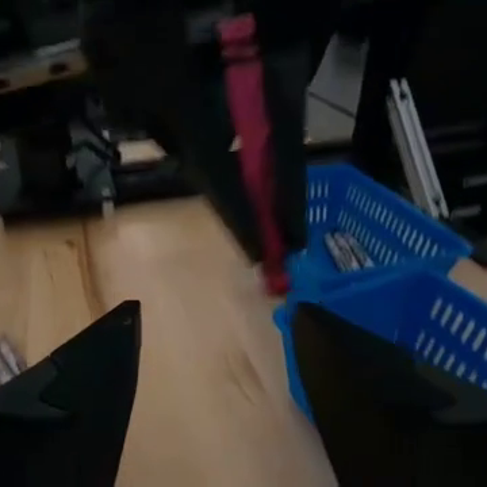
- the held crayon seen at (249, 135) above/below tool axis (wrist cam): 43 millimeters up
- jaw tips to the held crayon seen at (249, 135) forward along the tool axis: 22 millimeters
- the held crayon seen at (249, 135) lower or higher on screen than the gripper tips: higher
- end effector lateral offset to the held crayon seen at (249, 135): 8 millimeters to the right
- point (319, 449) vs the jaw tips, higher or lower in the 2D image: lower
